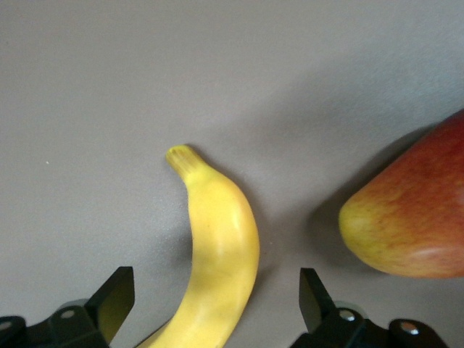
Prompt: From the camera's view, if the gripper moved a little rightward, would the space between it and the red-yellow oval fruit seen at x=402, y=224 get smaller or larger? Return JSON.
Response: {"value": "smaller"}

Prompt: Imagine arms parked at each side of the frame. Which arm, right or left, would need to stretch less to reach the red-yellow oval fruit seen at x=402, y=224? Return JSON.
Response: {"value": "right"}

